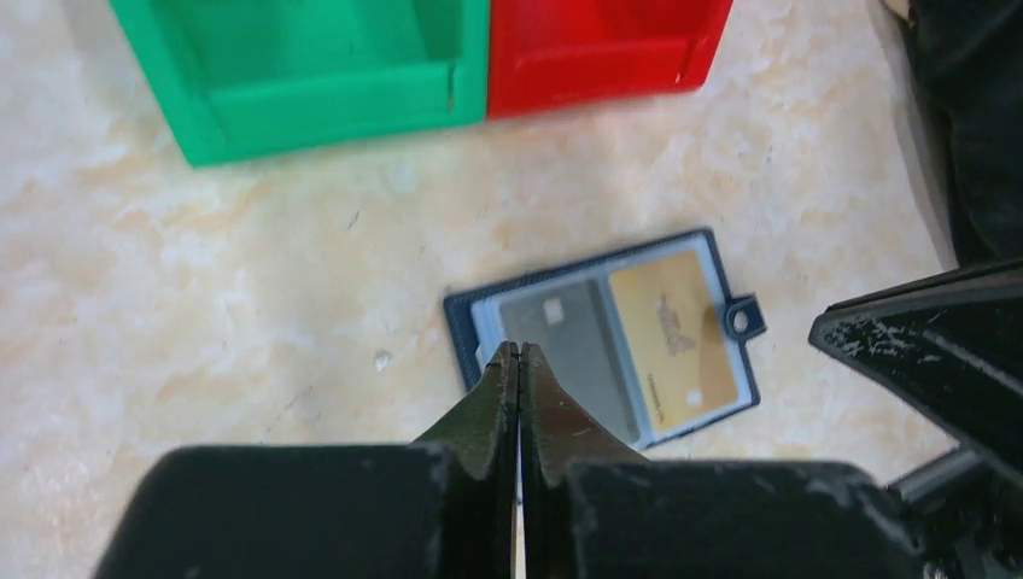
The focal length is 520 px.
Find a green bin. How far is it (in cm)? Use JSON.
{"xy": [310, 85], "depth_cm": 19.3}
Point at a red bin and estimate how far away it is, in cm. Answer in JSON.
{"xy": [580, 51], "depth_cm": 23.0}
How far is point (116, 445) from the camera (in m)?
0.20
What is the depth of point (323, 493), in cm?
3.2
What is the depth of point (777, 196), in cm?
31.8
